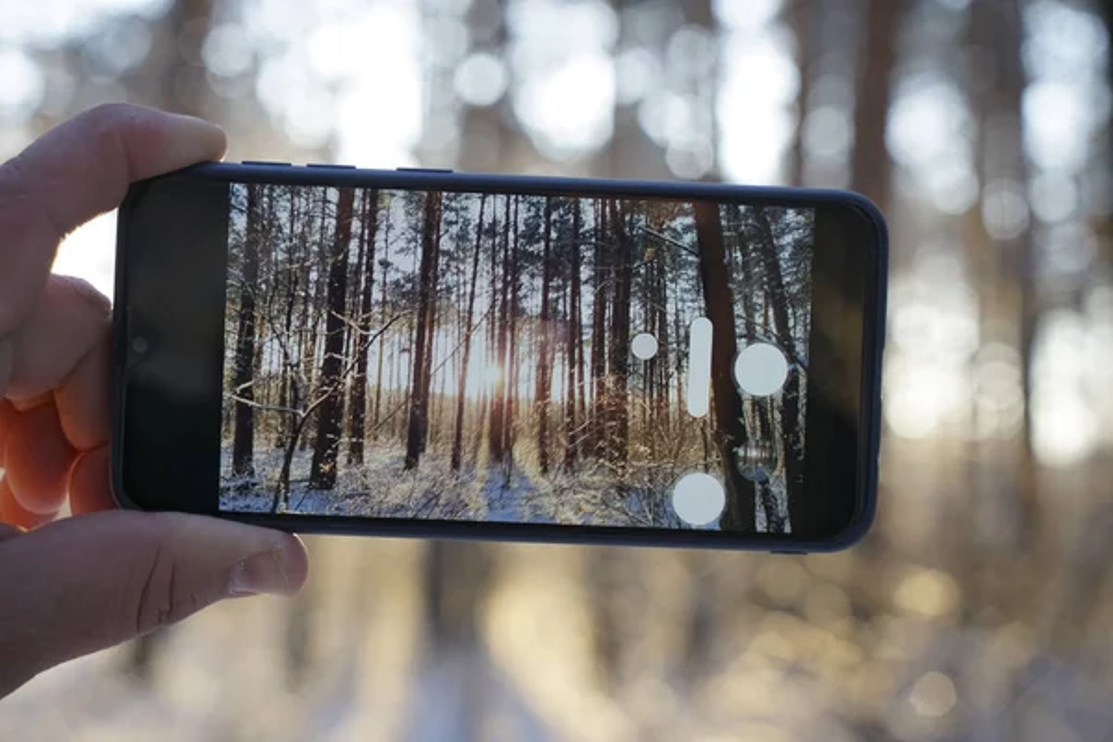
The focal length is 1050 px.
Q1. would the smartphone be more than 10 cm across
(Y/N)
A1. N

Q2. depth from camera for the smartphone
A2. approximately 21.6 cm

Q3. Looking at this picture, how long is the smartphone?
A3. approximately 15.5 cm

